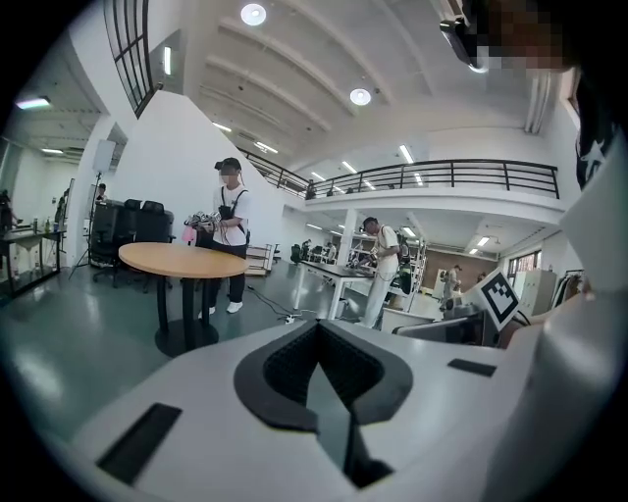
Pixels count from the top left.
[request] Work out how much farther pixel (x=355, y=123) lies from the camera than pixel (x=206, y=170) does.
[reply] 6.8 ft.
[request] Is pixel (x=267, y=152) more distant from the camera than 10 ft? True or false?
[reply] True.
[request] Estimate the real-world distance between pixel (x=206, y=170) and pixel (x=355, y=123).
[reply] 17.3 ft.
